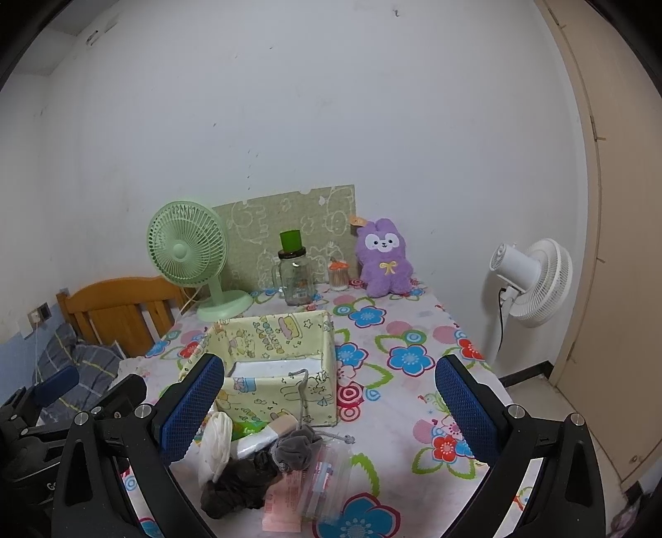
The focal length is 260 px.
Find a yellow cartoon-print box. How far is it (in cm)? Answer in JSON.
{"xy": [281, 344], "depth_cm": 41.2}
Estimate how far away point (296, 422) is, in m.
0.271
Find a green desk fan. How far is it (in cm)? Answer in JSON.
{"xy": [187, 243], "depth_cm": 50.3}
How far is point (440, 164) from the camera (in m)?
0.659
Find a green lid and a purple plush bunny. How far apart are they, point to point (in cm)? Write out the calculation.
Green lid: at (290, 240), depth ≈ 60.8 cm
Purple plush bunny: at (387, 271), depth ≈ 62.3 cm
Gap in the image plane ≈ 25.0 cm
Depth gap = 62.3 - 60.8 = 1.5 cm
Straight-line distance = sqrt(gap in the image plane^2 + depth gap^2) = sqrt(25.0^2 + 1.5^2) = 25.0 cm
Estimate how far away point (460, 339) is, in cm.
42.2
